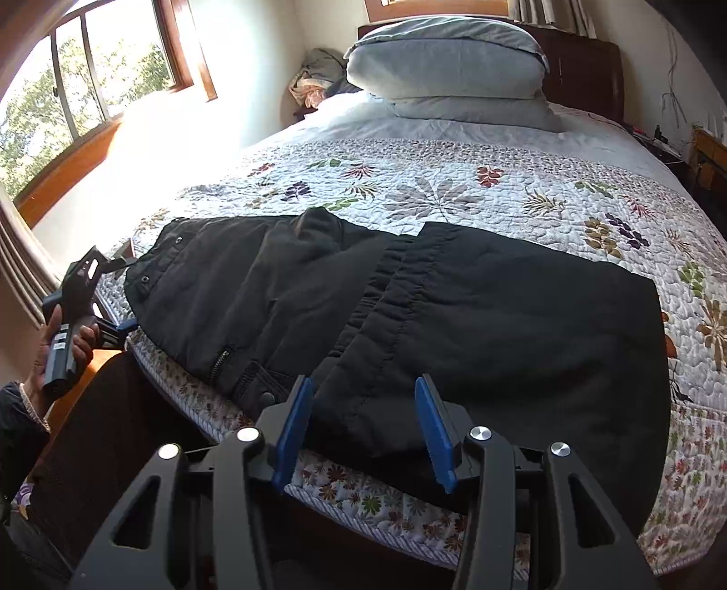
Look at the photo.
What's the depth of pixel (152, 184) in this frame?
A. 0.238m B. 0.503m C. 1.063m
C
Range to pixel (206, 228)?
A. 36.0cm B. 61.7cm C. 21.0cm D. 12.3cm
A
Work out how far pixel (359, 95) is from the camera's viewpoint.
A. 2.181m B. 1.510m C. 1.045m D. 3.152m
C
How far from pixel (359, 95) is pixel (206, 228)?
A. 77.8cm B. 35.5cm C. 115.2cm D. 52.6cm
C
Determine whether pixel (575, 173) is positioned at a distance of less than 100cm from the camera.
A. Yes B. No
A
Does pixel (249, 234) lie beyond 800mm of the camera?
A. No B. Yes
A
